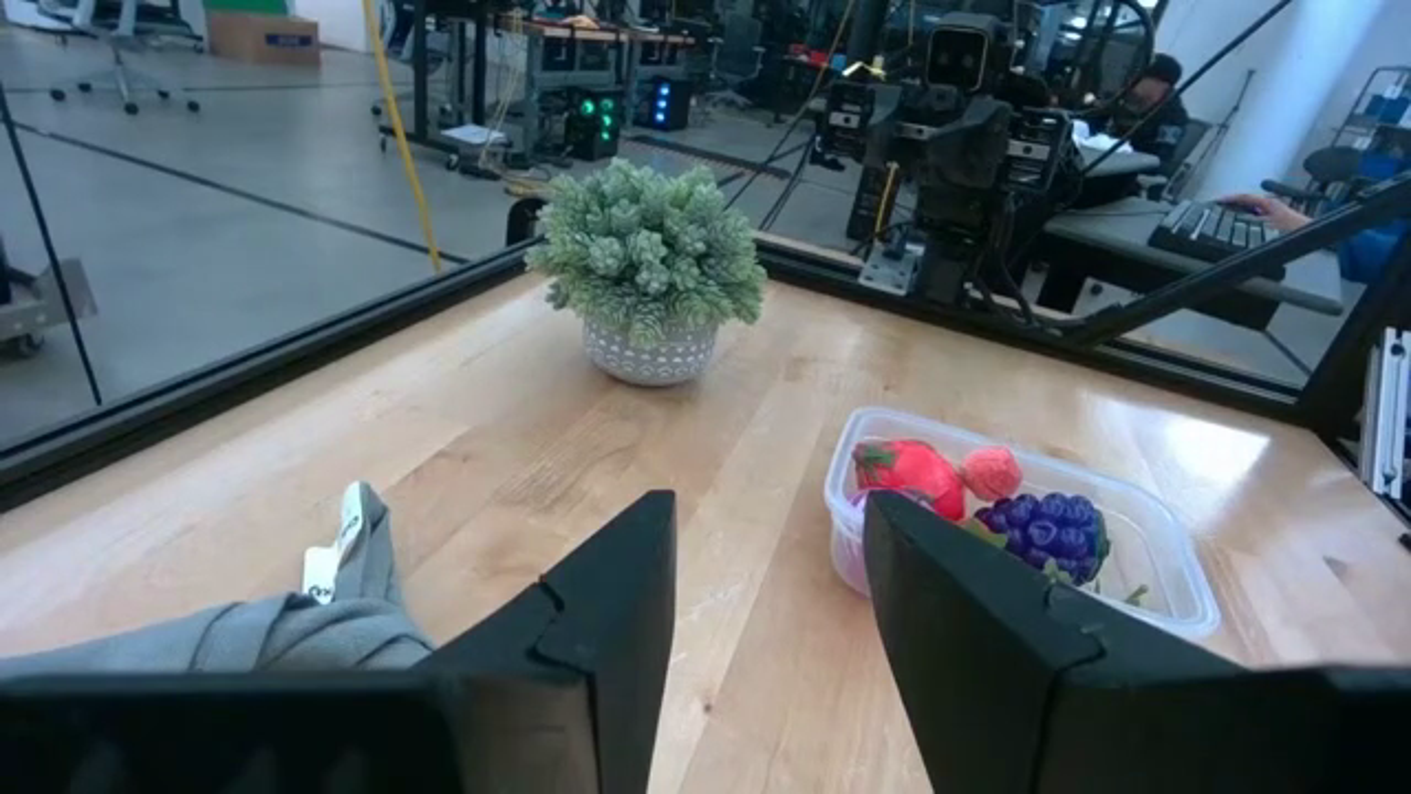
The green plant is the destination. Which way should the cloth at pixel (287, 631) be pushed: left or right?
Right
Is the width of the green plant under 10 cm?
No
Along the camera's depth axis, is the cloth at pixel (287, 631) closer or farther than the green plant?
Closer
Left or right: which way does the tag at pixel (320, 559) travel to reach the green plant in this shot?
Right
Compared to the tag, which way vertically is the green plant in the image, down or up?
Up
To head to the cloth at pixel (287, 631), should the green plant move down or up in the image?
Down
